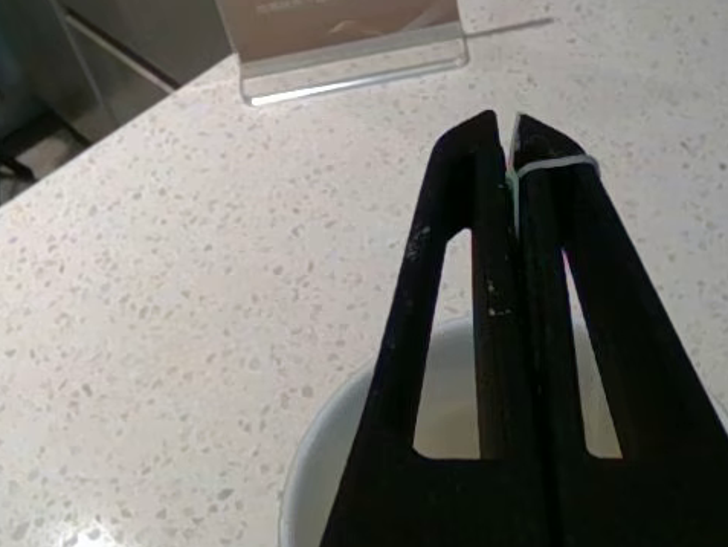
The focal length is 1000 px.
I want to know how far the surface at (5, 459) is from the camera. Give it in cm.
Approx. 32.1 centimetres.

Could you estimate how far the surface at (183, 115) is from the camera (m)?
Approx. 0.411 metres.

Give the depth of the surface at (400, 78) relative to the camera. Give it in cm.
Approx. 40.2 centimetres.

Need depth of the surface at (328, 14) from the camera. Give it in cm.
Approx. 39.8 centimetres.

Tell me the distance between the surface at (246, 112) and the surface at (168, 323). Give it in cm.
Approx. 10.5 centimetres.

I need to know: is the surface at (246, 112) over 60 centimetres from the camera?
No.

